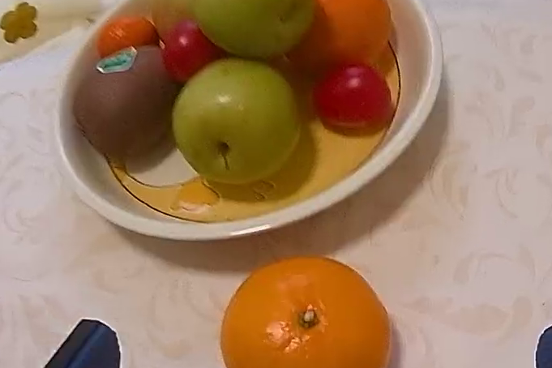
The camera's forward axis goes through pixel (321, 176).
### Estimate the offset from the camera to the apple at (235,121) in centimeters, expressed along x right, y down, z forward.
(-3.5, -2.6, 19.3)

